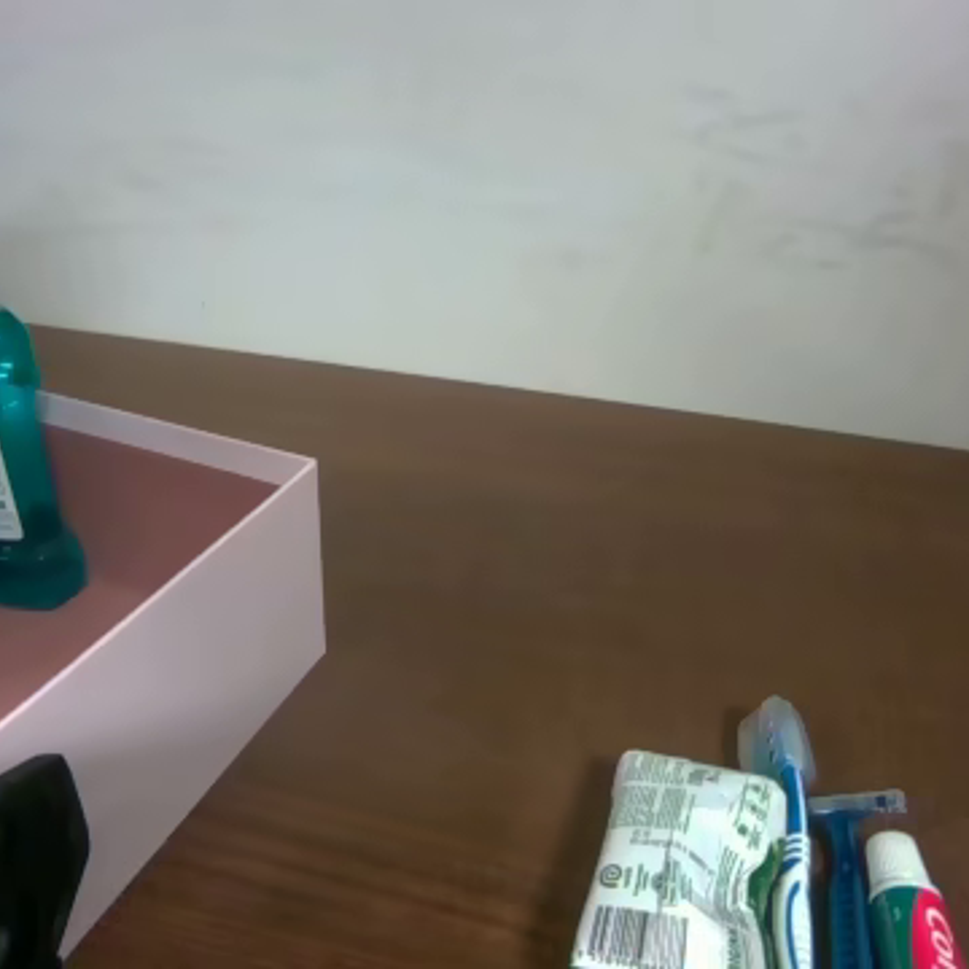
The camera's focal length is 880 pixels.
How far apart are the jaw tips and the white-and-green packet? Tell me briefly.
Roughly 182 millimetres.
